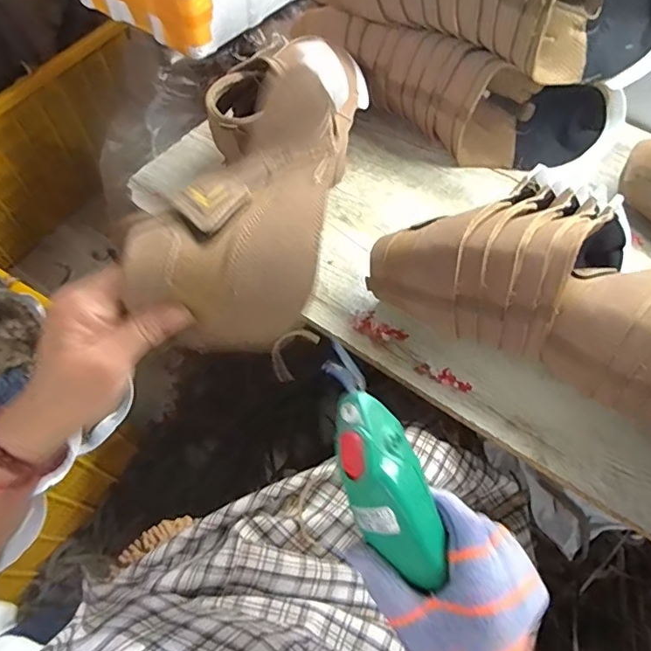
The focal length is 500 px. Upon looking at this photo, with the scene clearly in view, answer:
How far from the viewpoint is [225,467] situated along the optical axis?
3.515 ft

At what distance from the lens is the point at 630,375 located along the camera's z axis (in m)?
0.48

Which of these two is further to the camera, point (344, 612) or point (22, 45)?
point (22, 45)

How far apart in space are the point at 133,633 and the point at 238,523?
8.75 inches

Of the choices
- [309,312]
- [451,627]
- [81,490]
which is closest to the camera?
[451,627]

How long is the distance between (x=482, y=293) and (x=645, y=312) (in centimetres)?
15.2

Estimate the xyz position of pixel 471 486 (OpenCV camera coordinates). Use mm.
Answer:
(175, 193, 598)

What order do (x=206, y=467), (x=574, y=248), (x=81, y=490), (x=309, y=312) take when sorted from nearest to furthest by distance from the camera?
1. (x=574, y=248)
2. (x=309, y=312)
3. (x=81, y=490)
4. (x=206, y=467)

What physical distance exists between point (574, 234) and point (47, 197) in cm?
124.7

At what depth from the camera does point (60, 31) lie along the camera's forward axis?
1093mm

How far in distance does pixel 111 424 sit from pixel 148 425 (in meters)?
0.47

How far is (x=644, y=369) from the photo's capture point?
18.48 inches

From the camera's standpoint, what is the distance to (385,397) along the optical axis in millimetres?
1075

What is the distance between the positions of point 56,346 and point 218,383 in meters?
0.87

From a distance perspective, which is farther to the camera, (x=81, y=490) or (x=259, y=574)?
(x=81, y=490)

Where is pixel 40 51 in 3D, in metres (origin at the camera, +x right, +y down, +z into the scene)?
(-0.608, -0.587, 1.112)

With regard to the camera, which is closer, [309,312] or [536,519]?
[309,312]

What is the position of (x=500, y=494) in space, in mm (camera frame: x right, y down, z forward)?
(224, 216, 637)

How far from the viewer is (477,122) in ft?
2.55

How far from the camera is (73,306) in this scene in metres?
0.28

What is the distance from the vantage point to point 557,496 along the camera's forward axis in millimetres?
921

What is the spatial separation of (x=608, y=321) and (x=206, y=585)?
18.02 inches

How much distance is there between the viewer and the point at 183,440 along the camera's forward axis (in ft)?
3.57
